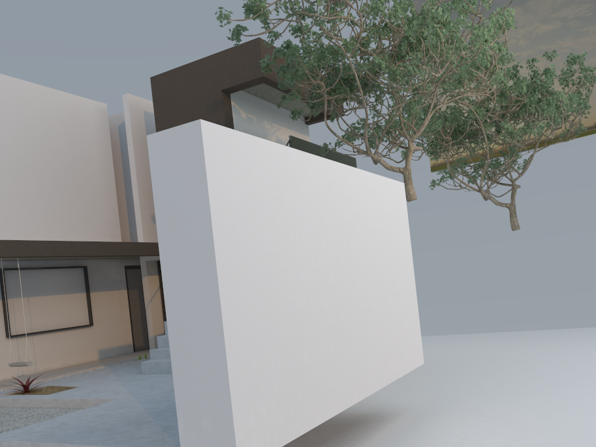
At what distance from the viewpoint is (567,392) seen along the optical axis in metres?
7.60

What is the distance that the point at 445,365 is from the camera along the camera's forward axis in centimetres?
1078

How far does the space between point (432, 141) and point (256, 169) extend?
39.7ft

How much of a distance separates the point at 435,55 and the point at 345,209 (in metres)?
4.11

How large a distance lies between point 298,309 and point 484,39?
19.2 ft

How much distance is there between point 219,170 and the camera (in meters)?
4.01

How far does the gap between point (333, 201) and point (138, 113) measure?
9.02m

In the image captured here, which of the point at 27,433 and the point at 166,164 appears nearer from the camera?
the point at 166,164

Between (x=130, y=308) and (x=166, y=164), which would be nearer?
(x=166, y=164)

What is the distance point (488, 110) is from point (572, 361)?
332 inches

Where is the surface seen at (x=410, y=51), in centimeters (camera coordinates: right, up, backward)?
(173, 262, -919)

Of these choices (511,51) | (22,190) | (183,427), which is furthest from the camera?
(511,51)

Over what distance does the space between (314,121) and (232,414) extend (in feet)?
37.4

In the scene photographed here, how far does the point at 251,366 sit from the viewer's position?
3983 mm

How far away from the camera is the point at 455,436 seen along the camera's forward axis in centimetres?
611

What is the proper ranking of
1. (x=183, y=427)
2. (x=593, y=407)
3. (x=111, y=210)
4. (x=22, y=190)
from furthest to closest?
(x=111, y=210)
(x=22, y=190)
(x=593, y=407)
(x=183, y=427)

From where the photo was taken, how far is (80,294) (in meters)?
12.0

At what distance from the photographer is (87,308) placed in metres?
12.1

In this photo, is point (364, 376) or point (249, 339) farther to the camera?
point (364, 376)

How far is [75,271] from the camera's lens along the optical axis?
12026 mm

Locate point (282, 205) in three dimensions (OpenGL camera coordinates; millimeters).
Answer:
(-122, 140, -4719)

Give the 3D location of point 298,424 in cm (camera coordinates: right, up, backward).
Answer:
(0, -158, -441)

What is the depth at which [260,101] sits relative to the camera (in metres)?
12.8
